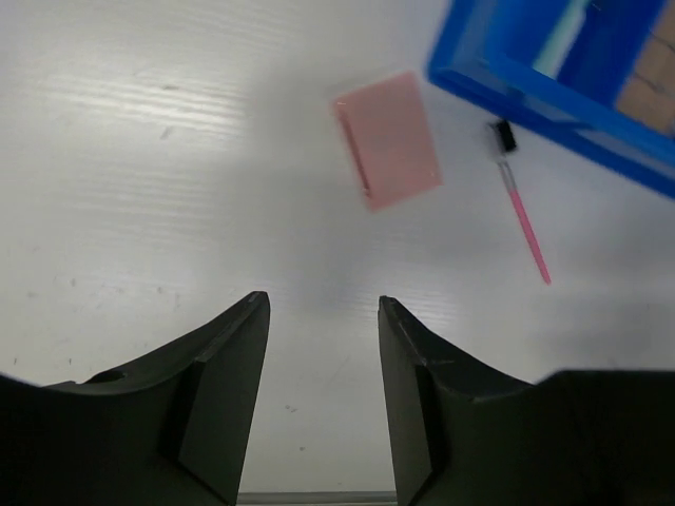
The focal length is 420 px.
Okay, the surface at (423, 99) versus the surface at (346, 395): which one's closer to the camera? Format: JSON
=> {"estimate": "surface at (423, 99)"}
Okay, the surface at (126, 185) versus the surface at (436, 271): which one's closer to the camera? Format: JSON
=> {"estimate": "surface at (126, 185)"}
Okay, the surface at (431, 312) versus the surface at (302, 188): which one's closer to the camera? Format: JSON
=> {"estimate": "surface at (302, 188)"}
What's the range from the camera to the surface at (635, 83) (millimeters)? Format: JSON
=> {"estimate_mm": 229}
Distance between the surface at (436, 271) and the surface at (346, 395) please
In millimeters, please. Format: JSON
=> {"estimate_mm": 118}
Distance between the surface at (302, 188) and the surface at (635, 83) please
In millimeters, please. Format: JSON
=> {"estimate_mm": 199}
